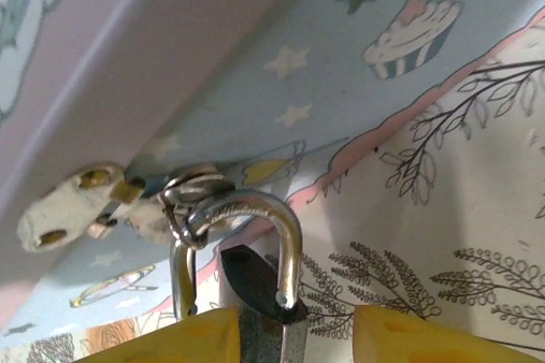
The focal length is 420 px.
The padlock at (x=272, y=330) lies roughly 6 millimeters from the fingertips.
